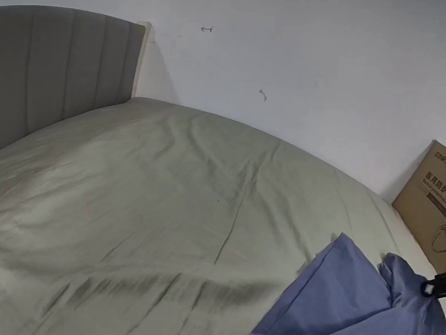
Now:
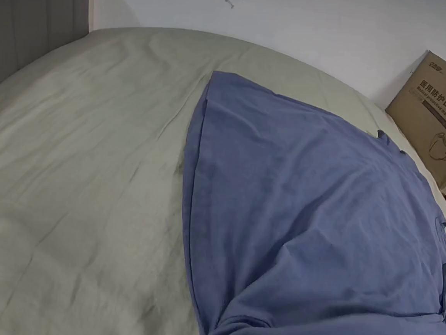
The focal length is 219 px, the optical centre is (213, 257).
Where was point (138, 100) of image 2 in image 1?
[191, 207]
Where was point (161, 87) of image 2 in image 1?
[210, 194]
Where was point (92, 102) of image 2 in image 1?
[144, 197]
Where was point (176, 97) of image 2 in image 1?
[226, 210]
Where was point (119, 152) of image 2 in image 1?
[179, 273]
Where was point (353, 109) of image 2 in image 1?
[368, 213]
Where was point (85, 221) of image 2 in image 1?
out of view
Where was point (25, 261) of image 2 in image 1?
out of view
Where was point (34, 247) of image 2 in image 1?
out of view
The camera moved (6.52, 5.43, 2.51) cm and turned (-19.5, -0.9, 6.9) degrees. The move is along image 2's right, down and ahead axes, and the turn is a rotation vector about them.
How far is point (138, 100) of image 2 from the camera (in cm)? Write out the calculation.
Same point in image 1: (191, 207)
Lens distortion: too large to triangulate
Depth by eye ≈ 25.0 cm
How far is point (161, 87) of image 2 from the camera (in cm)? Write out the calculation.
Same point in image 1: (210, 194)
Lens distortion: too large to triangulate
Depth by eye ≈ 27.7 cm
